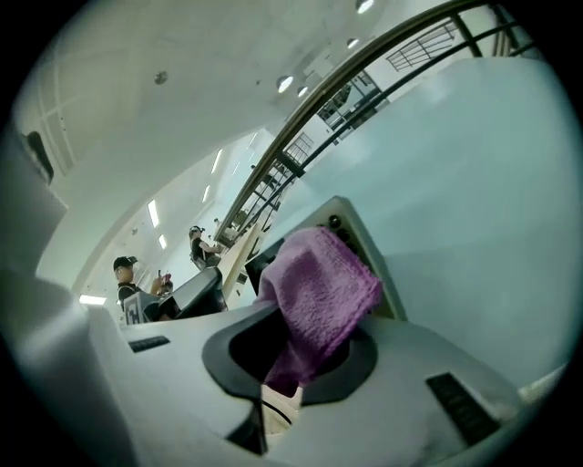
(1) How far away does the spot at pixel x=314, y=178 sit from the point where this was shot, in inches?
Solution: 23.4 in
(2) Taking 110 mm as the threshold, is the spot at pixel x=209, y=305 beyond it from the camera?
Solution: yes
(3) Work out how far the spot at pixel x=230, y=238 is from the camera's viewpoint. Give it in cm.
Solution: 183.4 cm
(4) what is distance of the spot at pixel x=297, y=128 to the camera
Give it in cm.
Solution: 66.5 cm
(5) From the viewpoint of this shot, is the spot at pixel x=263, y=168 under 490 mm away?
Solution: no
